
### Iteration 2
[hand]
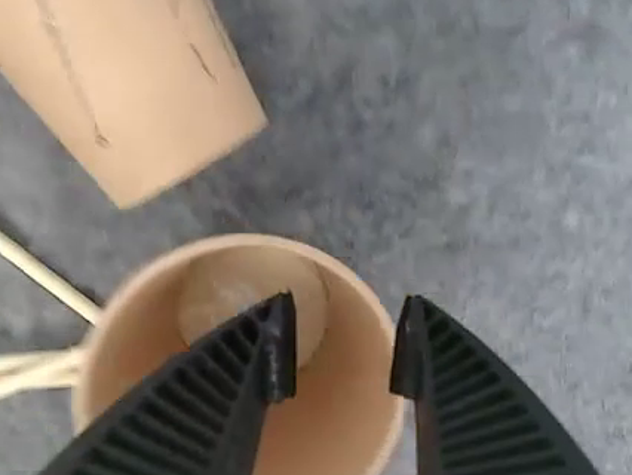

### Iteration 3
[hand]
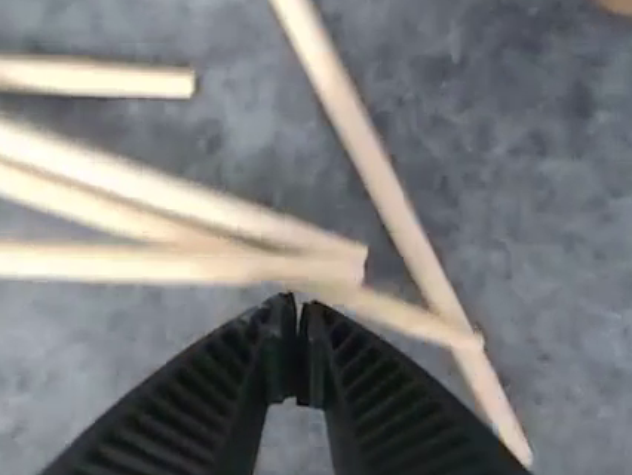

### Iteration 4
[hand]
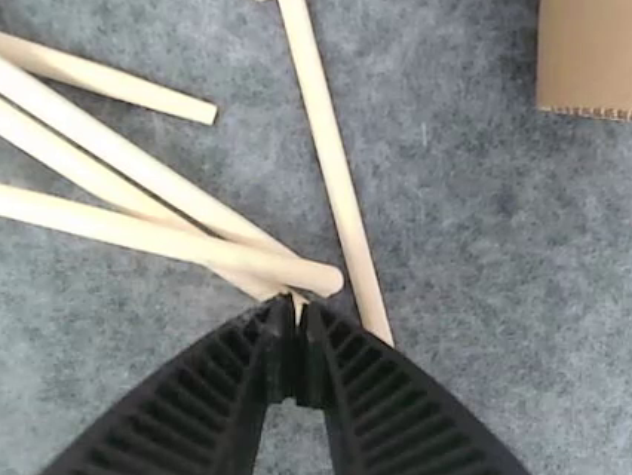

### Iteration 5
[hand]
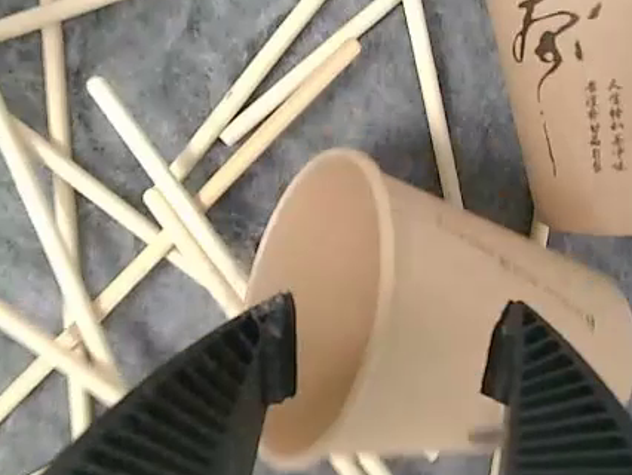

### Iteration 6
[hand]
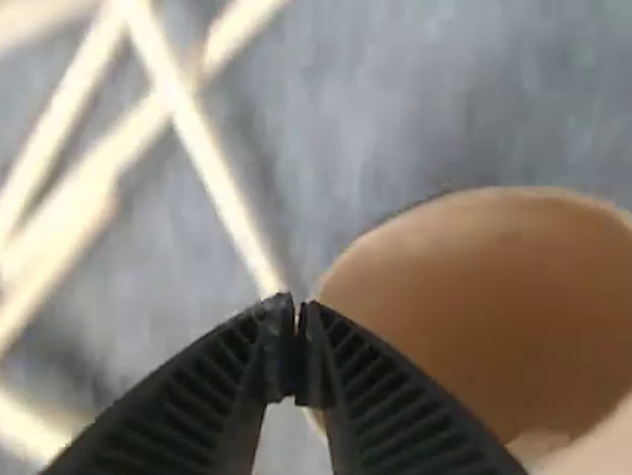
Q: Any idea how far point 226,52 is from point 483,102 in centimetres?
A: Roughly 6.0 cm.
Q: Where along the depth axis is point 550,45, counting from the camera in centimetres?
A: Roughly 14.8 cm.
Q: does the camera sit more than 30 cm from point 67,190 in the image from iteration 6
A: No.
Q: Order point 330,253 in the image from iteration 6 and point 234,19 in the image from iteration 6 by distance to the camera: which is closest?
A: Point 234,19 in the image from iteration 6.
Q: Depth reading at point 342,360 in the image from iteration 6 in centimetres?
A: Roughly 11.5 cm.
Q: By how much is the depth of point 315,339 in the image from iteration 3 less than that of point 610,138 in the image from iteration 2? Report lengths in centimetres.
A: 12.6 cm.
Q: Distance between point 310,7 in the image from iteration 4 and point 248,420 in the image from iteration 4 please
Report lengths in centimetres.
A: Roughly 9.1 cm.
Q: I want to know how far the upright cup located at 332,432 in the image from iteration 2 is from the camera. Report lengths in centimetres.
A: Roughly 19.5 cm.
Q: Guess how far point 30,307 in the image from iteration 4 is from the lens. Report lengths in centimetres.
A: Roughly 14.2 cm.
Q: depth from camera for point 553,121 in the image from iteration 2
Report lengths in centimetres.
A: Roughly 24.1 cm.
